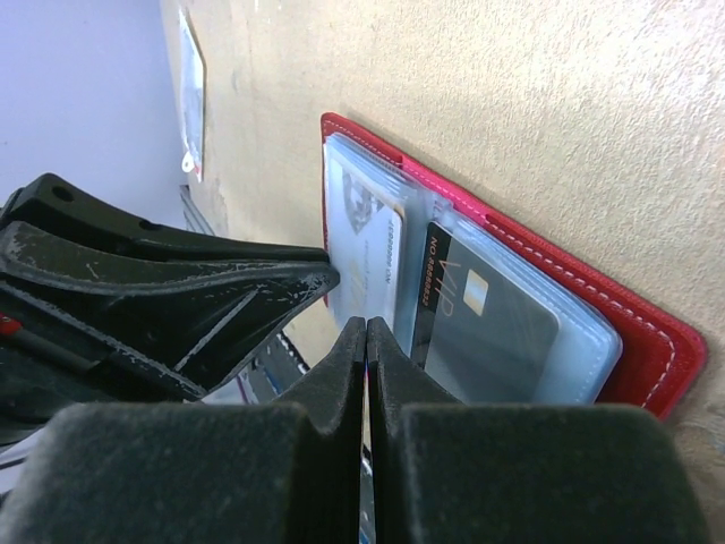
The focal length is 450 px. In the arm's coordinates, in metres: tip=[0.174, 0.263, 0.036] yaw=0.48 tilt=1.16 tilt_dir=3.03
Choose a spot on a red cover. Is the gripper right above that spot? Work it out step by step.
Red cover: pixel (665, 351)
Where the gripper would land: (407, 315)
Offset right in the picture ≈ 0.079 m
Offset up in the picture ≈ 0.022 m, ignoring height (the point only appears below the landing spot because of the viewpoint)
Picture right, in the arm's axes = (cos(yaw), sin(yaw)) = (cos(0.48), sin(0.48)) = (0.887, 0.462)
Picture up, in the arm's axes = (-sin(yaw), cos(yaw)) = (-0.462, 0.887)
Move = offset right × picture right + offset up × picture up = 0.079 × (0.887, 0.462) + 0.022 × (-0.462, 0.887) = (0.060, 0.056) m
Target = tip + move = (0.174, 0.263) + (0.060, 0.056) = (0.234, 0.319) m
Length of the move = √(0.060² + 0.056²) = 0.082 m
Lined up (within 0.02 m)? 0.082 ≥ 0.02, so no
